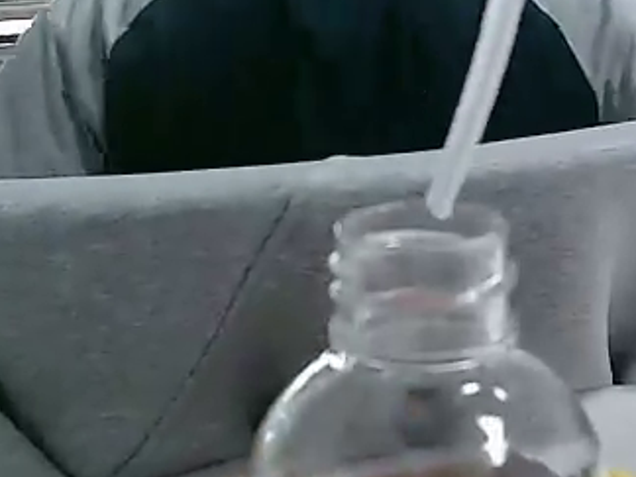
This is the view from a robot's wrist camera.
More than 10in between the camera and pixel (144, 28)? (yes/no) Yes.
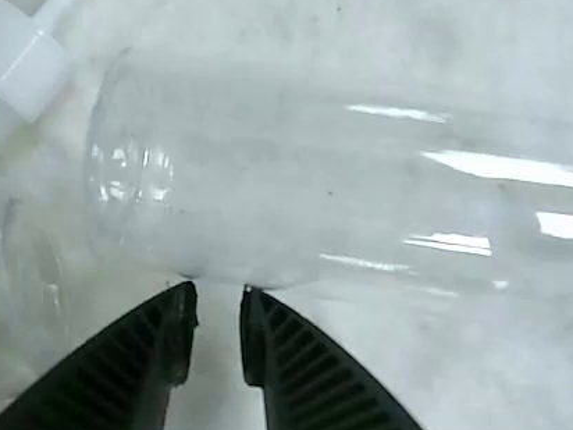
More than 6in between the camera and pixel (315, 365)? (yes/no) No.
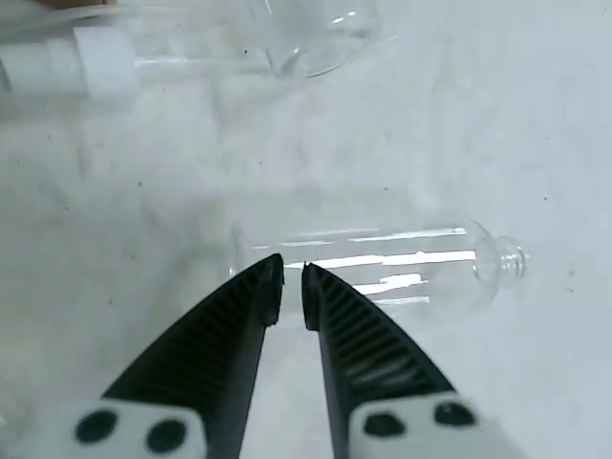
More than 10in between the camera and pixel (14, 310)? (yes/no) No.
